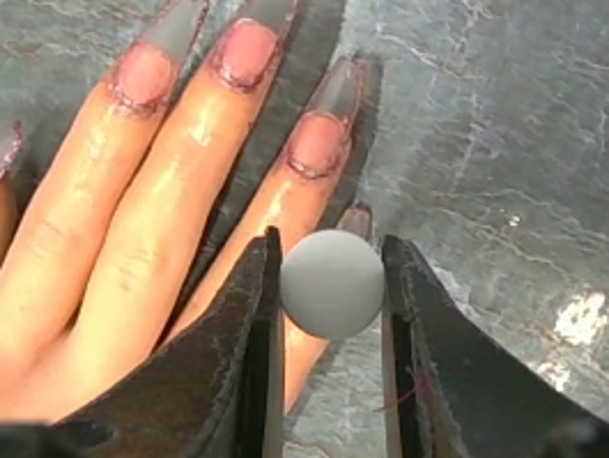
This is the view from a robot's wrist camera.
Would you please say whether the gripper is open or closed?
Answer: The gripper is partly open, with its two dark jaws apart and a round grey object showing between them.
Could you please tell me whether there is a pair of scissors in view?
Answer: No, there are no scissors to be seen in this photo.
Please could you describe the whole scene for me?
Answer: A hand with long, pointed nails rests on a grey, stone-like surface, with the nails pink near the base, see-through grey towards the tips and reddish-purple around the edges. Two dark gripper jaws reach in from the bottom of the photo, with a smooth, round, pale grey object between them. Some bright reflections shine on the surface at the right.
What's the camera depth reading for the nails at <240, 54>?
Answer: 16.0cm
